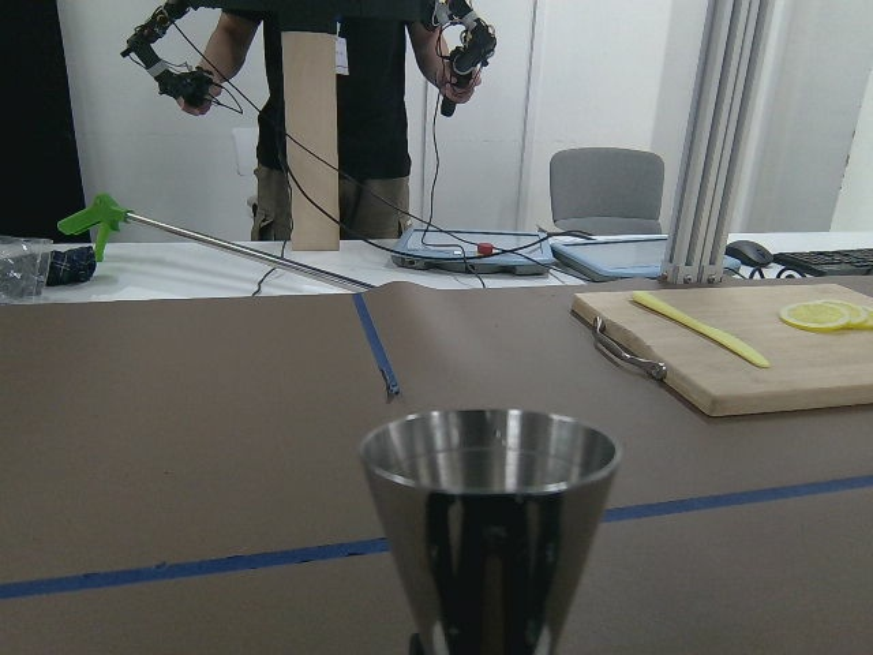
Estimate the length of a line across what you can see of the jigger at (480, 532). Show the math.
Physical span ≈ 6.0 cm
Edges: (385, 532), (595, 532)
Span in pixels = 595 − 385 = 210 px
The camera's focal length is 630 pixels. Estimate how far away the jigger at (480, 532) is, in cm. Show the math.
Distance from the camera = focal length × physical span ÷ span in pixels = 630 × 6.0 ÷ 210 = 18.0 cm
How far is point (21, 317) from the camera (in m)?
0.583
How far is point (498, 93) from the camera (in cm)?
254.7
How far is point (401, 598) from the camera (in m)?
0.281
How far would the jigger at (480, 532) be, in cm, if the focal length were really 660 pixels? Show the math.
Distance from the camera = focal length × physical span ÷ span in pixels = 660 × 6.0 ÷ 210 = 18.9 cm
